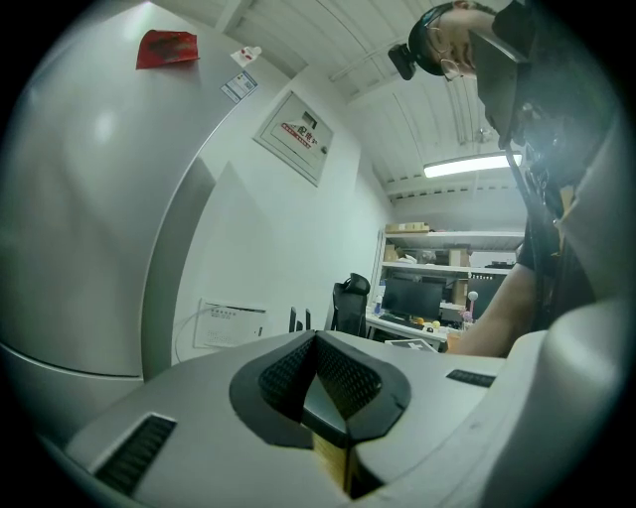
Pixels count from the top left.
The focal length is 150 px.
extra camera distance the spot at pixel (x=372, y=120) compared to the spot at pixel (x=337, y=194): 0.295 m
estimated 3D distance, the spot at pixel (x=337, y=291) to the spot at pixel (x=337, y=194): 0.710 m
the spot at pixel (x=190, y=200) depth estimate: 0.590 m
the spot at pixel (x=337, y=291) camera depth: 1.085 m
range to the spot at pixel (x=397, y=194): 2.535 m
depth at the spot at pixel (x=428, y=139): 1.298 m
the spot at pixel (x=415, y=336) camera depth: 0.988 m
